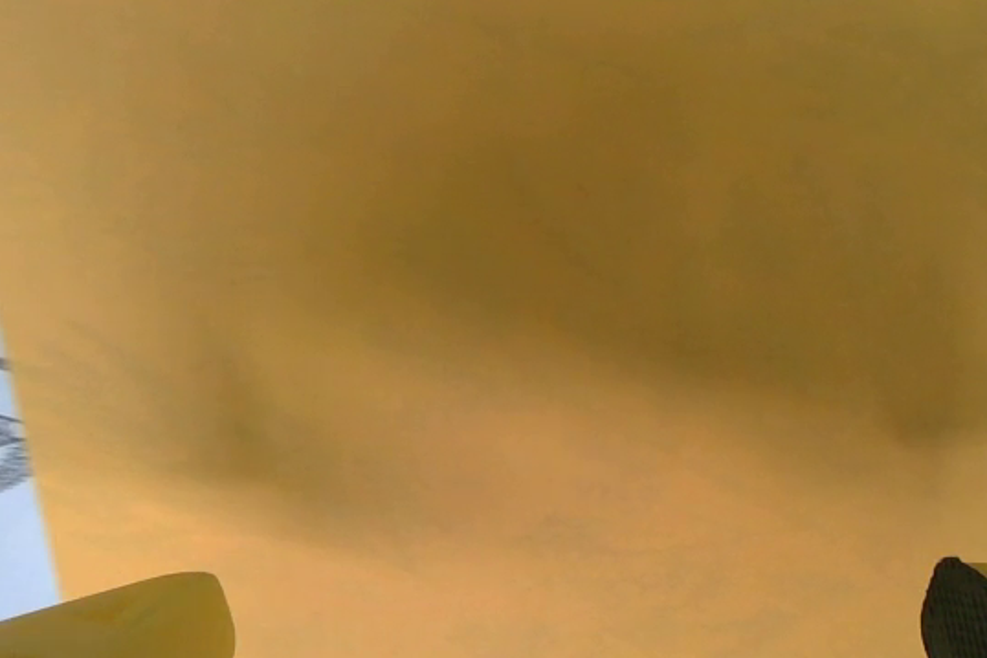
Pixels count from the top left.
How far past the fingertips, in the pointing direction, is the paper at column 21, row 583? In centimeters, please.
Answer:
1.8 cm
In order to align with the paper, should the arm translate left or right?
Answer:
Left
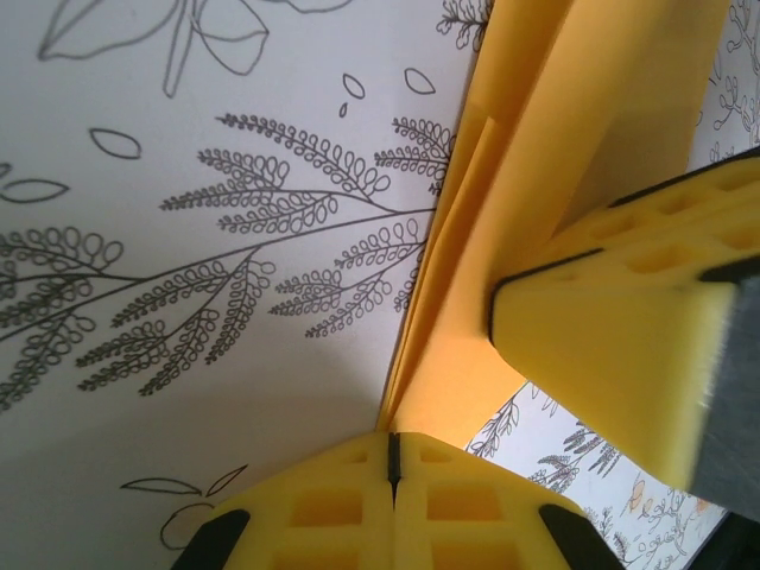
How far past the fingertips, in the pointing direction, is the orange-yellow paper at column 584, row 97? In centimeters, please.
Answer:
3.8 cm
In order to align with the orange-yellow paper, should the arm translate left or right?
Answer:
Right
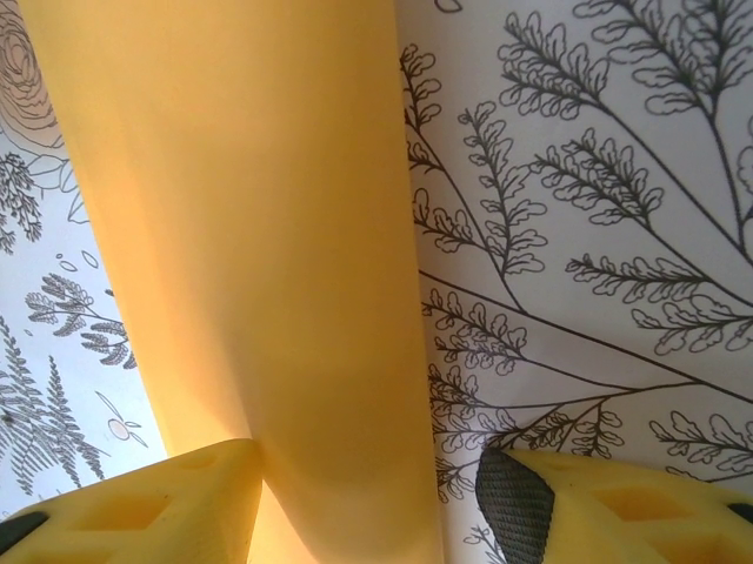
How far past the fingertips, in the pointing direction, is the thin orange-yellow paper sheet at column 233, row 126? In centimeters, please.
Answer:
0.7 cm
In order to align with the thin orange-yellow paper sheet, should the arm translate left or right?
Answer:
Left
